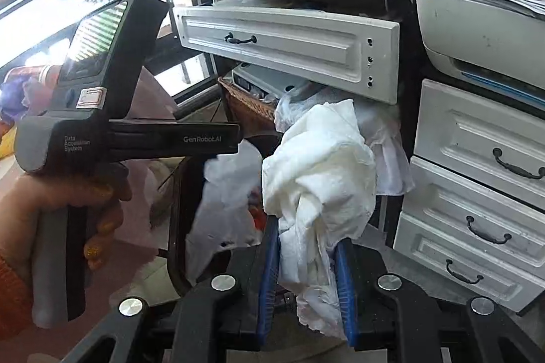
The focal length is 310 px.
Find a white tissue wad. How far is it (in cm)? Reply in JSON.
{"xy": [318, 179], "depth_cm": 10.9}
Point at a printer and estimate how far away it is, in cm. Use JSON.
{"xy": [523, 49], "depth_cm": 32.1}
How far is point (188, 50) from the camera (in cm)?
157.0
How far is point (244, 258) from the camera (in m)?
0.092
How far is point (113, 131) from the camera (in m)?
0.136
